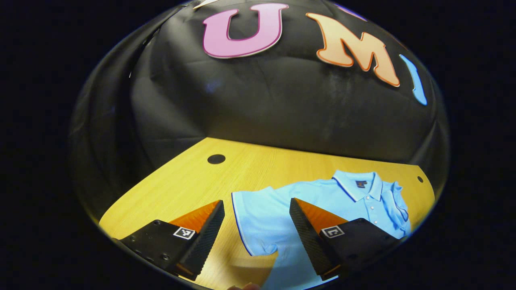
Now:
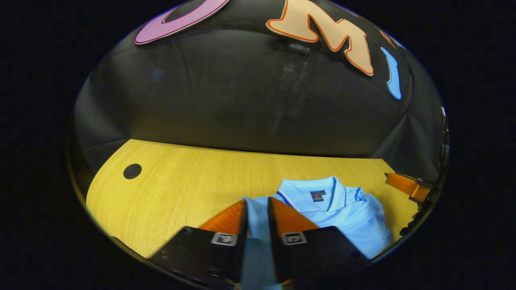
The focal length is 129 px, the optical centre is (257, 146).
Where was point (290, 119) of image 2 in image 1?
[341, 126]
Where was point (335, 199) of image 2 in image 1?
[373, 188]
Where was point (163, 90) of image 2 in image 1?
[246, 101]
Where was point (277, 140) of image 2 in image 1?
[331, 143]
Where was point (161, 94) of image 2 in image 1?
[243, 104]
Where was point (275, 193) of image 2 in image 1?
[331, 179]
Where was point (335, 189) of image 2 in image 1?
[374, 180]
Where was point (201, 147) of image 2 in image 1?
[273, 147]
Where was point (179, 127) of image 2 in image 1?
[257, 130]
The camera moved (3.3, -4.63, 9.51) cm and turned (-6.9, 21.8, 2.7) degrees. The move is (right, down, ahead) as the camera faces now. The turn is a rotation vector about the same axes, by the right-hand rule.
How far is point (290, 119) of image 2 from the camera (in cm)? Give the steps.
Same point in image 1: (341, 126)
Lens distortion: too large to triangulate
Estimated depth ≈ 26.7 cm
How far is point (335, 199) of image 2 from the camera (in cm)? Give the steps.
Same point in image 1: (373, 188)
Lens distortion: too large to triangulate
Estimated depth ≈ 19.8 cm
